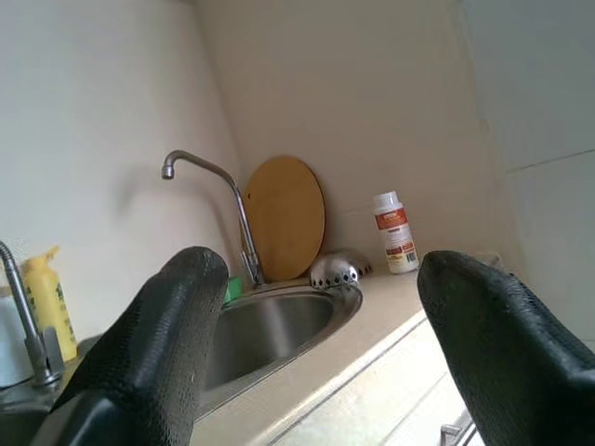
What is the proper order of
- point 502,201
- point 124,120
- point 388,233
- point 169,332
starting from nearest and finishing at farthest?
1. point 169,332
2. point 502,201
3. point 388,233
4. point 124,120

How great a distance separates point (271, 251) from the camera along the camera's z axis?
906mm

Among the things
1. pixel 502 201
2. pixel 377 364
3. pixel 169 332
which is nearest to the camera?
pixel 169 332

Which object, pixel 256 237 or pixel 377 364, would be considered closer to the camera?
pixel 377 364

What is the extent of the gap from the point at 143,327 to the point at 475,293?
6.3cm

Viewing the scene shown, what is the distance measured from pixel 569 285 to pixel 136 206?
79.7cm

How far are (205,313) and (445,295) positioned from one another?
0.183 ft

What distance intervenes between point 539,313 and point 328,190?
0.74 m

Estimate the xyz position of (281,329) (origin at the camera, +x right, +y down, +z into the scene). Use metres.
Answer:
(-0.039, 0.212, 0.754)

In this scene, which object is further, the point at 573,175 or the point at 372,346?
the point at 573,175

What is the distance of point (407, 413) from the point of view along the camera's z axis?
392mm

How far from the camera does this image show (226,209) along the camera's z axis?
0.97 m

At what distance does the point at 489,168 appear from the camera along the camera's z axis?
537 millimetres

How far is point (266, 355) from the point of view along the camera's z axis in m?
0.76

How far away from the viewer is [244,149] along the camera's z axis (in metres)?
0.98

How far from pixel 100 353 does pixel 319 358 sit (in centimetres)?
37.0

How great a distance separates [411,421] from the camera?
393 mm

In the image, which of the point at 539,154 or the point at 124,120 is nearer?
the point at 539,154

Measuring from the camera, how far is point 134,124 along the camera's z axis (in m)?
0.86

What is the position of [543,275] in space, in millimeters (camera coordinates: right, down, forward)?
(330, 71, 510)

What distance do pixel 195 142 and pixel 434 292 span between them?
0.93m

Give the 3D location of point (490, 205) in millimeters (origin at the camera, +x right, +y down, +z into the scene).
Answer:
(275, -26, 544)

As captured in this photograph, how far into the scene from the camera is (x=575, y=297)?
1.601 feet
